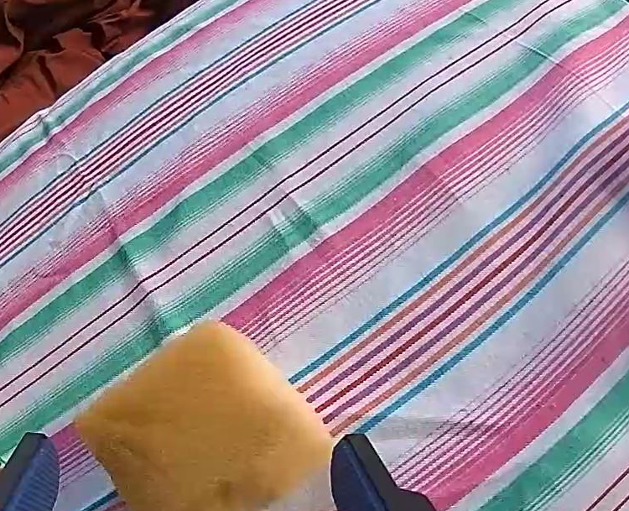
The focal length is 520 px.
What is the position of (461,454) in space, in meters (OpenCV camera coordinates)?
(0.051, 0.063, 0.157)

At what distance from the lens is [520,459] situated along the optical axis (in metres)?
0.151

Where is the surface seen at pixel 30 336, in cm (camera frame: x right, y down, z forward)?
(-13.5, 3.8, 21.8)

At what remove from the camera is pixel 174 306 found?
0.209m

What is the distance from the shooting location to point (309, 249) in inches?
8.20

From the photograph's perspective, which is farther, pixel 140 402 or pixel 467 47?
pixel 467 47

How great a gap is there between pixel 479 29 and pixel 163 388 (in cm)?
23.8

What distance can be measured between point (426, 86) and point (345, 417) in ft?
0.521

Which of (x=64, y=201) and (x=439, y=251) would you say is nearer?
(x=439, y=251)

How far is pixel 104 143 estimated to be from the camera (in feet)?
0.892

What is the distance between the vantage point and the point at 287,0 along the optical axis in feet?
0.987

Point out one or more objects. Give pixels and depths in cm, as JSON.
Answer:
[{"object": "yellow sponge", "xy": [205, 430], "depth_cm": 14.3}, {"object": "bedspread", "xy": [457, 153], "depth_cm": 21.5}]

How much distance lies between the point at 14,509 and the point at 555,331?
6.79 inches

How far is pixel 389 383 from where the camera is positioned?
6.90 inches

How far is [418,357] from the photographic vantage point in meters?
0.178

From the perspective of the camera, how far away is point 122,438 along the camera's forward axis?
0.150m

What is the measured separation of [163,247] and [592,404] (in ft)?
0.618
